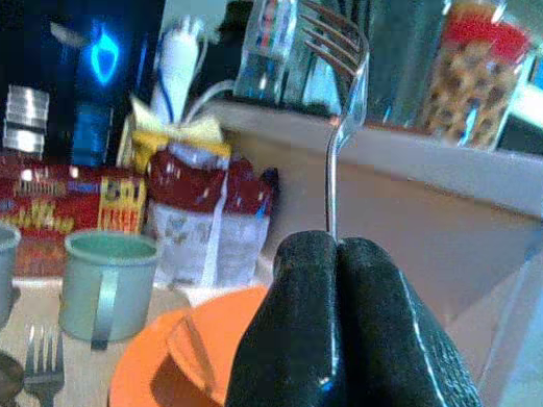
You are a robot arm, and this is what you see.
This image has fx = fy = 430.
Q: Estimate the camera's range to pixel (81, 226).
A: It's about 46.3cm away.
Q: Depth reading at pixel (207, 283)?
A: About 53.1cm from the camera.
Q: Please compute the straight-line distance between pixel (173, 247) and pixel (278, 58).
A: My estimate is 34.7cm.
Q: For my depth test, please say which of pixel (140, 101) and pixel (196, 203) is the farther object.
A: Pixel (140, 101) sits farther back.
Q: Any idea how far pixel (207, 283) is from pixel (200, 36)?
A: Looks like 39.4cm.
